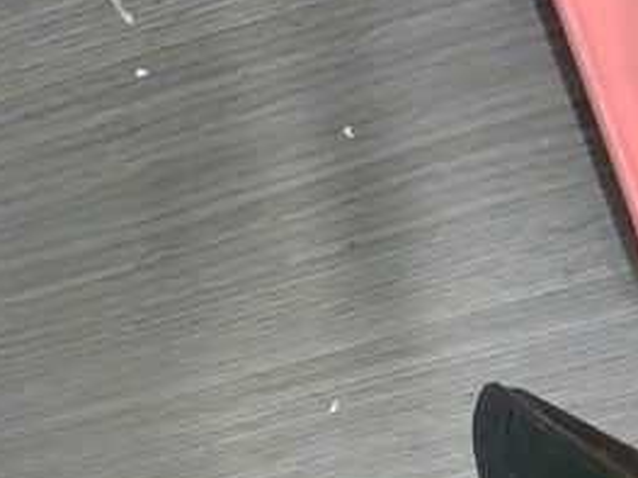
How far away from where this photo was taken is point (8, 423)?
0.833 feet

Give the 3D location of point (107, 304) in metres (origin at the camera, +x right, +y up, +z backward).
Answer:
(-0.057, -0.018, -0.251)

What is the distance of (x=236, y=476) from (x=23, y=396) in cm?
6.3

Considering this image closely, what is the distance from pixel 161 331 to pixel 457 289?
0.079 metres

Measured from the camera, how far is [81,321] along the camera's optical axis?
252mm

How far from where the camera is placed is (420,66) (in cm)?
24.8

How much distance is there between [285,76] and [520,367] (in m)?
0.098

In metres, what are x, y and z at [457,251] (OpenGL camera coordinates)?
(0.035, -0.003, -0.252)

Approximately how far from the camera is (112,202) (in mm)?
249

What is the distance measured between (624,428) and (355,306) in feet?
0.256

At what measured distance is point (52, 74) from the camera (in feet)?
0.804

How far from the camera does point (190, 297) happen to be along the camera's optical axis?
25.2 cm

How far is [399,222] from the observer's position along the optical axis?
251 millimetres

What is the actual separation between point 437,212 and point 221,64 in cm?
6.7

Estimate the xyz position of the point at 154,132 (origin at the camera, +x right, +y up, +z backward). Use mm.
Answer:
(-43, 28, -247)

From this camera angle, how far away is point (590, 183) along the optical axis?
251 millimetres

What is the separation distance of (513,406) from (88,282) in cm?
14.6

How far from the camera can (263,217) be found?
0.821 ft
